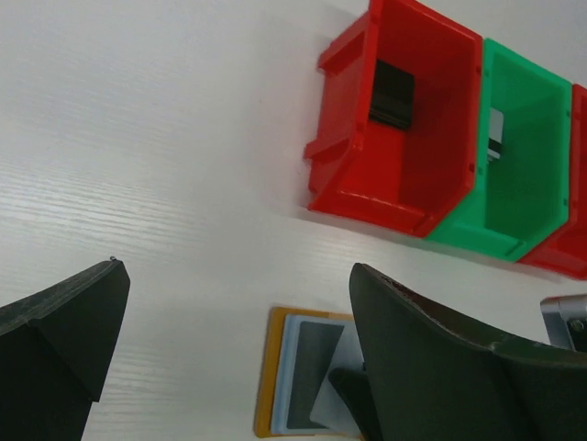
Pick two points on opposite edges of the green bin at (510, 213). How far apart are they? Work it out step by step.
True size: about 18.1 cm
Edges: (489, 254), (543, 69)
Apparent size = sqrt((543 - 489)^2 + (254 - 69)^2) = 193 px
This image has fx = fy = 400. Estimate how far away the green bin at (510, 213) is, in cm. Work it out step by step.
Distance = focal length * true size / apparent size = 400 * 18.1 / 193 = 37.5 cm
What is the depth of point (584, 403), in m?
0.047
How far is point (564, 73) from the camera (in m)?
0.515
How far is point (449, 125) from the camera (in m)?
0.344
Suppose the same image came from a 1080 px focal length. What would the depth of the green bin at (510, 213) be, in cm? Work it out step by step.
Distance = focal length * true size / apparent size = 1080 * 18.1 / 193 = 101.3 cm
